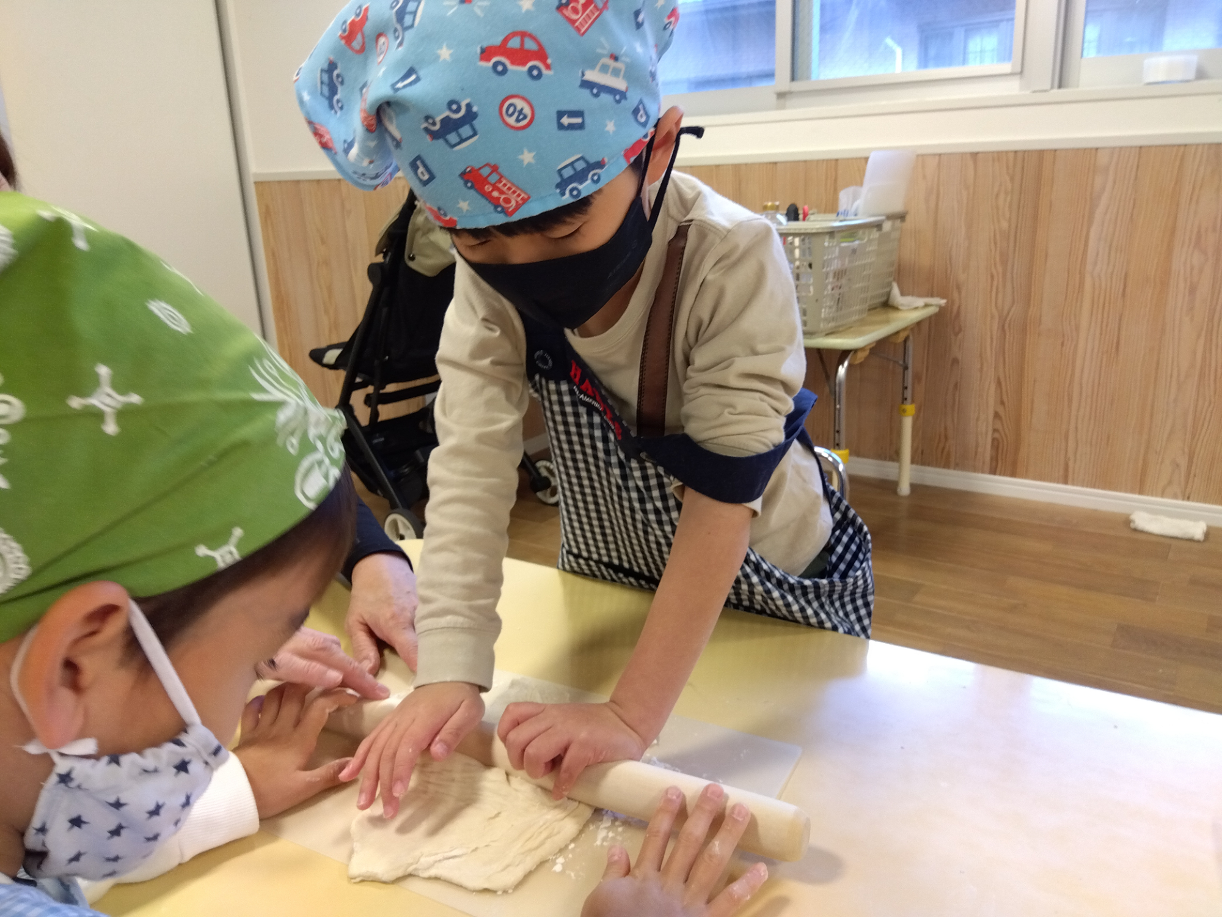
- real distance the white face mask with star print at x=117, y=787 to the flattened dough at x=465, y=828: 23.0cm
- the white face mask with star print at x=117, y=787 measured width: 10.7cm
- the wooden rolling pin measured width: 2.9cm
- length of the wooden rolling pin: 29.4cm
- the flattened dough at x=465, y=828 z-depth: 70.0cm
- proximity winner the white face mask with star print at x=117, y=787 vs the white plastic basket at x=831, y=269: the white face mask with star print
